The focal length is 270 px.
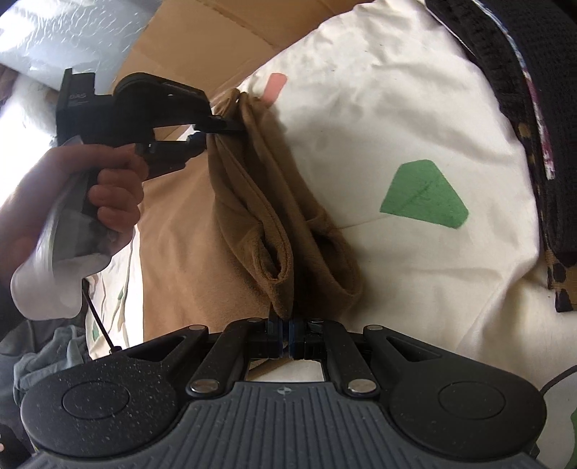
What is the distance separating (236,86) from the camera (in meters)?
0.45

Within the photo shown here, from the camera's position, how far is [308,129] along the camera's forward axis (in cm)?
22.8

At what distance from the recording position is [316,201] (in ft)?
0.64

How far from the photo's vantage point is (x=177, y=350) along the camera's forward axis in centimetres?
6.6

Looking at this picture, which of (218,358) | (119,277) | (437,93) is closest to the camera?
(218,358)

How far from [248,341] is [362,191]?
130mm

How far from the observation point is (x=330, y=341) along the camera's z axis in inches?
2.98

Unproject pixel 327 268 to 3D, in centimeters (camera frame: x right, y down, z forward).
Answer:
(2.4, 1.6, 15.0)

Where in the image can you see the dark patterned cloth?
(534,108)

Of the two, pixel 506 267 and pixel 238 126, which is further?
pixel 238 126

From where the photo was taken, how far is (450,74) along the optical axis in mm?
135

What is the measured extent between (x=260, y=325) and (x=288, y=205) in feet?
0.36

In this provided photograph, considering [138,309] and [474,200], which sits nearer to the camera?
[474,200]

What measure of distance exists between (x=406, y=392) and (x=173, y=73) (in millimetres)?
587

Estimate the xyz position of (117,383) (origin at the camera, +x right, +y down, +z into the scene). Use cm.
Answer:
(-3.9, 3.3, 4.7)

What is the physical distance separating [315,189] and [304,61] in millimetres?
190

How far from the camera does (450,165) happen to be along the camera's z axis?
0.426 ft

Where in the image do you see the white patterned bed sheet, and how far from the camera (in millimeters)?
[397,126], 164 millimeters

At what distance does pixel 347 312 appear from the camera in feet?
0.49
